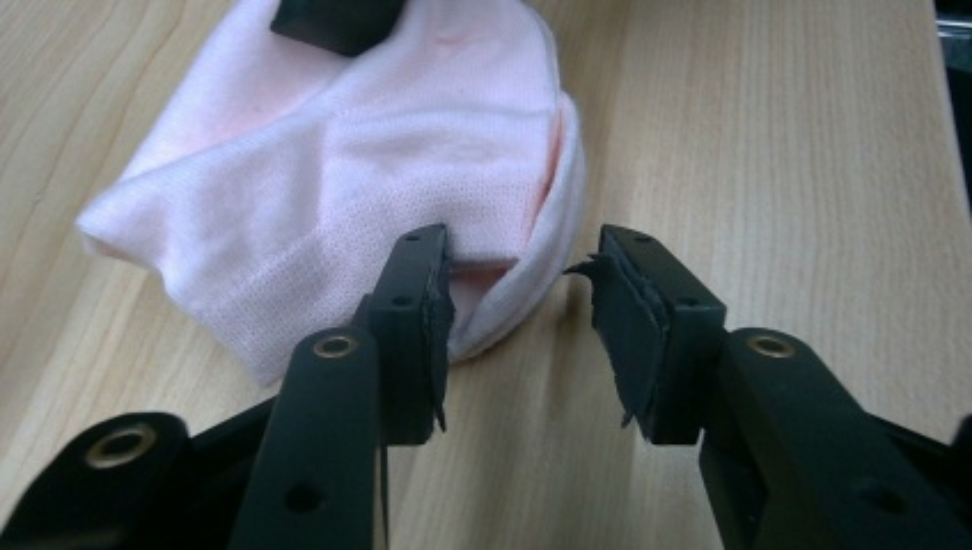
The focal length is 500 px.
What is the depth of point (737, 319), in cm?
10.7
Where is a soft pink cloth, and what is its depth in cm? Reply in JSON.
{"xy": [315, 152], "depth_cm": 9.0}
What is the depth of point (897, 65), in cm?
13.0
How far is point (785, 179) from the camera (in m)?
0.120
